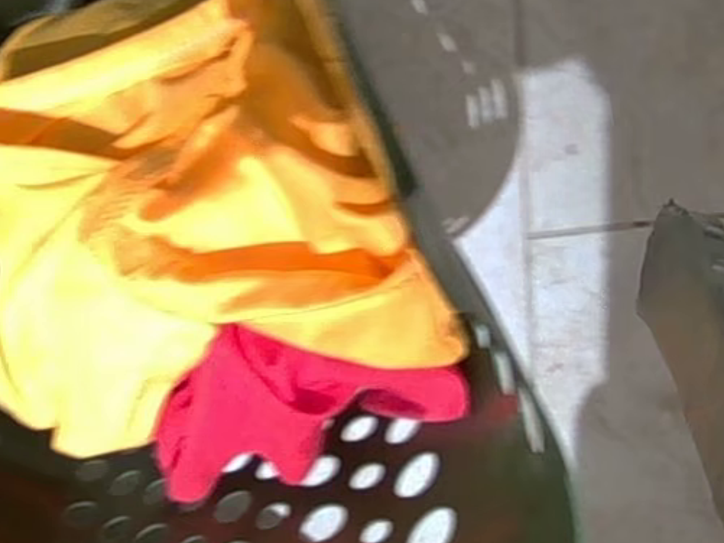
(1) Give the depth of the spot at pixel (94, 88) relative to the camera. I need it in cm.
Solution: 30.4cm
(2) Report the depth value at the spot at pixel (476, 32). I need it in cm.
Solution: 50.8cm
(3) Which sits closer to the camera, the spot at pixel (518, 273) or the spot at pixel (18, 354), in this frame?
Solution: the spot at pixel (18, 354)
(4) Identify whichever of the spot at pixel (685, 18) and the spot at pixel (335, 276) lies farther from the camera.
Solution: the spot at pixel (685, 18)
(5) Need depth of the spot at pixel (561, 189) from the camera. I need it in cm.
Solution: 53.7cm
